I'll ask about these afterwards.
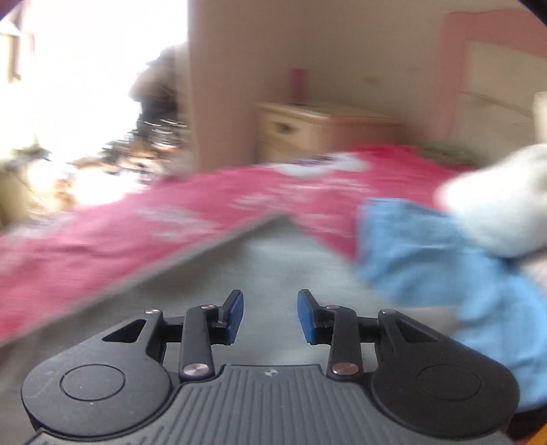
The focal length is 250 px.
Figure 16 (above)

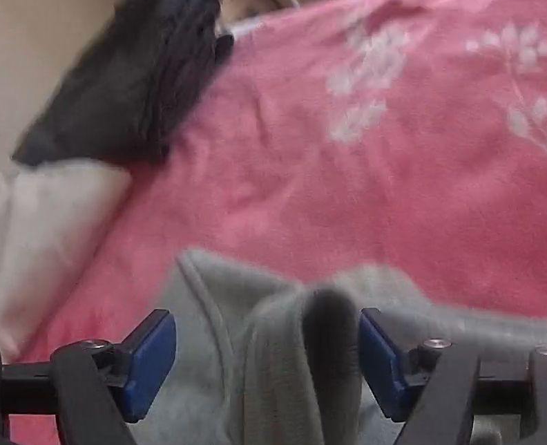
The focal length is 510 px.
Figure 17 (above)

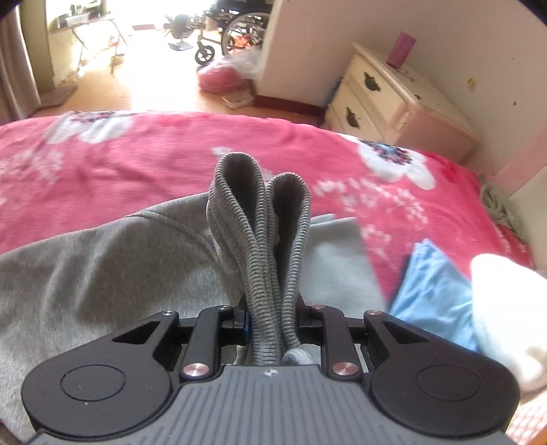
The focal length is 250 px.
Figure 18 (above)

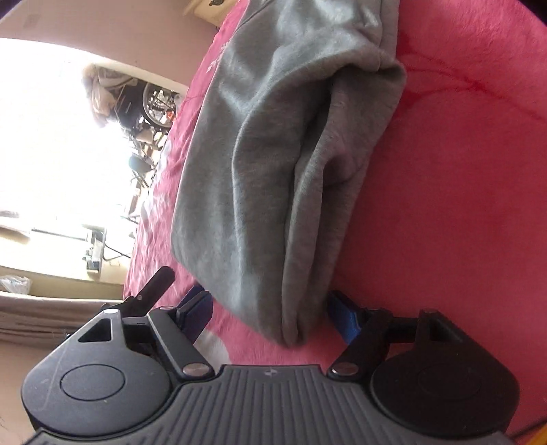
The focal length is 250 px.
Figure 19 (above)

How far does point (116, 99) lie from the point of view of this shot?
Roughly 1.288 m
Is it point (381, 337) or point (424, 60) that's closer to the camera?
Point (381, 337)
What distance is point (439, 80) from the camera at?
Roughly 0.100 m
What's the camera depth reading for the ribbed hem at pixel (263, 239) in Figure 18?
Roughly 0.106 m
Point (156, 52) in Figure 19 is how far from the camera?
Roughly 1.006 m
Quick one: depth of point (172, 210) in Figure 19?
Roughly 0.355 m
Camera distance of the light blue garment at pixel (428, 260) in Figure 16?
Roughly 0.208 m
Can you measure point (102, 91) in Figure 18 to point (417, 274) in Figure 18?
Roughly 1.825 m
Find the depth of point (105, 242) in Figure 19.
Roughly 1.639 m
